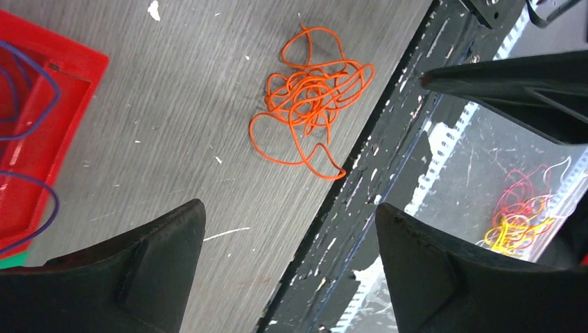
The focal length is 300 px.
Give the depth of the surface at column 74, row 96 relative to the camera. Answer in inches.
5.8 inches

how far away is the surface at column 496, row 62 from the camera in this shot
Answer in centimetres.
11.6 centimetres

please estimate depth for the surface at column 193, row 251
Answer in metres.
0.130 metres

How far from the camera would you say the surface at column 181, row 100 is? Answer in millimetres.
203 millimetres

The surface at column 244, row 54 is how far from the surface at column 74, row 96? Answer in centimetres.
10.7 centimetres

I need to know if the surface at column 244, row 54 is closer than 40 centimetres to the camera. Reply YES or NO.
YES

